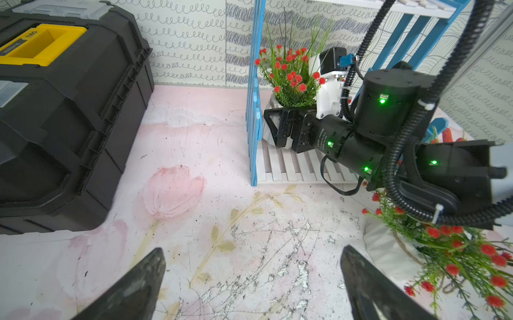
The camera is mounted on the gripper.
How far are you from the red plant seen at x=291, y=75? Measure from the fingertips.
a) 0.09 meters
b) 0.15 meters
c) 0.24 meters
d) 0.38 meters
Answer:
c) 0.24 meters
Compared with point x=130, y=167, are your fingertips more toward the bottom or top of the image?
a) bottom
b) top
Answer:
a) bottom
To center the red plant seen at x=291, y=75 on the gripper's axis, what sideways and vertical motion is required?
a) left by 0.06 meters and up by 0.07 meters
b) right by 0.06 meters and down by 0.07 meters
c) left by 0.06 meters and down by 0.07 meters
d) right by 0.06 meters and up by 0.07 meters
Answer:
d) right by 0.06 meters and up by 0.07 meters
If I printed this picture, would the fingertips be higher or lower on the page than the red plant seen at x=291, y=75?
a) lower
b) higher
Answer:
a) lower
